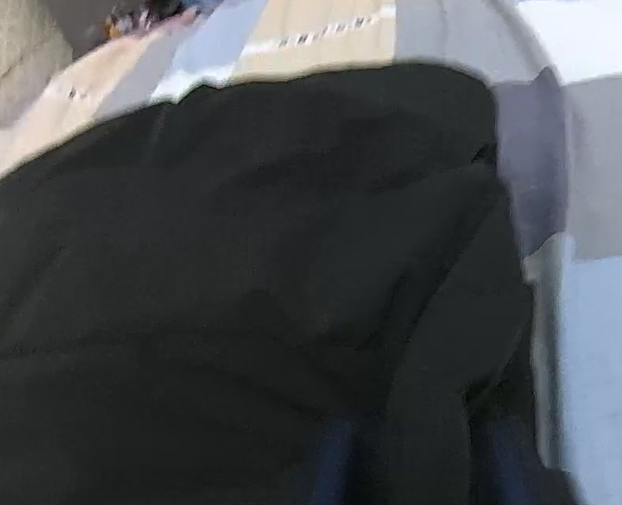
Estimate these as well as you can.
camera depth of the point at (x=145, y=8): 1.30 metres
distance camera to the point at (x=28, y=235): 0.19 metres
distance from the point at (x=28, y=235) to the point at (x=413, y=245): 0.17 metres
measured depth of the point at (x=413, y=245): 0.15 metres
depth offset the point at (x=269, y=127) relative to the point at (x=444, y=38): -0.23 metres
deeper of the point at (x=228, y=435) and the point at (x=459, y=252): The point at (x=459, y=252)
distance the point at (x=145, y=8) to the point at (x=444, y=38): 1.21 metres
